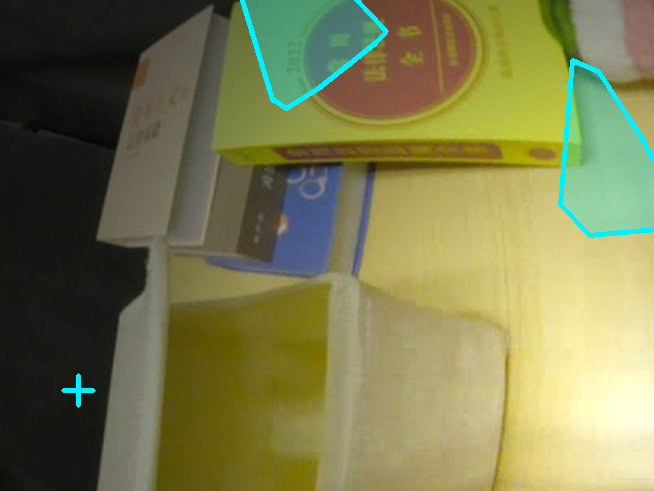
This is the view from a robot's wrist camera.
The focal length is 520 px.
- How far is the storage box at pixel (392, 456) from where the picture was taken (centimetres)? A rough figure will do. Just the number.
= 18
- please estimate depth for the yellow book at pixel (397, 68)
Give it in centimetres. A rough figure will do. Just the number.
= 34
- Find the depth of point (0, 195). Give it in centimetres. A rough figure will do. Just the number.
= 76
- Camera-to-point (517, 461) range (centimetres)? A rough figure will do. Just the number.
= 28
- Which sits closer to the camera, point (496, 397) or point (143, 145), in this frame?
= point (496, 397)
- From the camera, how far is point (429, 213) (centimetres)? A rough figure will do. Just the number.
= 39
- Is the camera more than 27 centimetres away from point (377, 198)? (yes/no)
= yes
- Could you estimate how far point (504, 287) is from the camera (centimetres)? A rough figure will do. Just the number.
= 33
